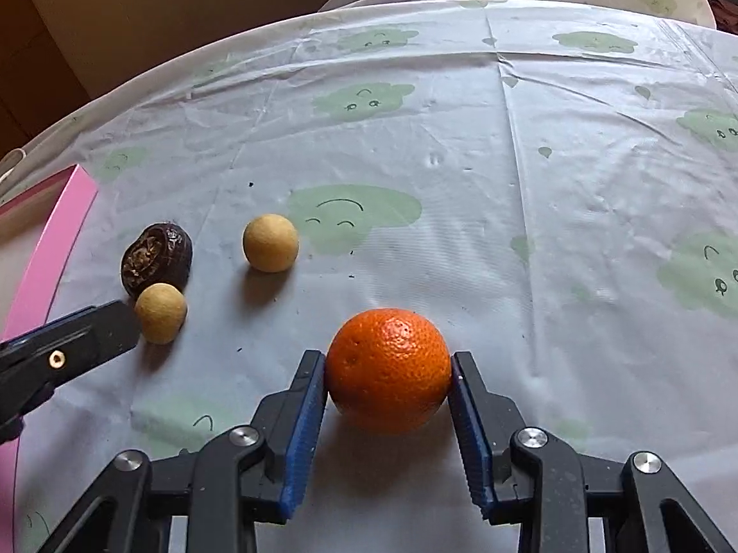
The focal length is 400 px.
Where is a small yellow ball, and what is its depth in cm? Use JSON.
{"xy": [269, 237], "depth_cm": 16.3}
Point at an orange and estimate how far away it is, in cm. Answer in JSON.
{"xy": [387, 364], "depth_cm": 10.2}
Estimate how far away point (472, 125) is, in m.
0.21
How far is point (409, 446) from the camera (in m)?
0.12
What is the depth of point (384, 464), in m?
0.12
